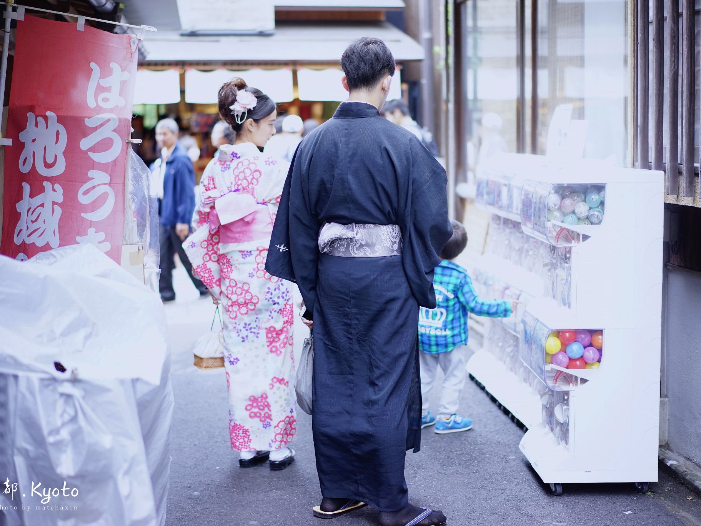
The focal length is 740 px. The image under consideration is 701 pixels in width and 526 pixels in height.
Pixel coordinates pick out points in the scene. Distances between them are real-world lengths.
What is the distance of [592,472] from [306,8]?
12.4m

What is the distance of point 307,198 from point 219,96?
1.14 m

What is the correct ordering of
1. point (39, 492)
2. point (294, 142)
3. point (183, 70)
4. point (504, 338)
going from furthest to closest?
point (183, 70) → point (294, 142) → point (504, 338) → point (39, 492)

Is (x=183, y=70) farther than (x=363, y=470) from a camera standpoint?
Yes

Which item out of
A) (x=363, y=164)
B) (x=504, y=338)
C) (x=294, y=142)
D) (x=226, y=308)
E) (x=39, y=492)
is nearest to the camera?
(x=39, y=492)

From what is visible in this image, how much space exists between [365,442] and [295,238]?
0.96m

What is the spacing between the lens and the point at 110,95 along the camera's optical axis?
3360 mm

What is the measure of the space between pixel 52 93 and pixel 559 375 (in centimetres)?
272

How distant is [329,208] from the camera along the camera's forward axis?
10.6 ft

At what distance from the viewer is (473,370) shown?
552cm

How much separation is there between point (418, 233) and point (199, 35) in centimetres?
1150

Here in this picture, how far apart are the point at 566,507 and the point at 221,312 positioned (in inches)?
82.3

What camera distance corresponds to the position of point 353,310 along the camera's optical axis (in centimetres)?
327

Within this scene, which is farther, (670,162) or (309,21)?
(309,21)

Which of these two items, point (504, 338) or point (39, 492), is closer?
point (39, 492)

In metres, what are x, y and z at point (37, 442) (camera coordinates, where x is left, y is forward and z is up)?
(0.92, 2.16, -0.53)

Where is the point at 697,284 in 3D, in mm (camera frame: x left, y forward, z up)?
(-1772, 3791, -112)

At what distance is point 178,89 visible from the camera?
12.4 meters

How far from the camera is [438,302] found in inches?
171

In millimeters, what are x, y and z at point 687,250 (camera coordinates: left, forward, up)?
(-1750, 3849, 64)

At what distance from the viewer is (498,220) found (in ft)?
18.4

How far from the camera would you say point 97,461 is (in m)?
2.14

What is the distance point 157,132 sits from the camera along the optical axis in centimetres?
890
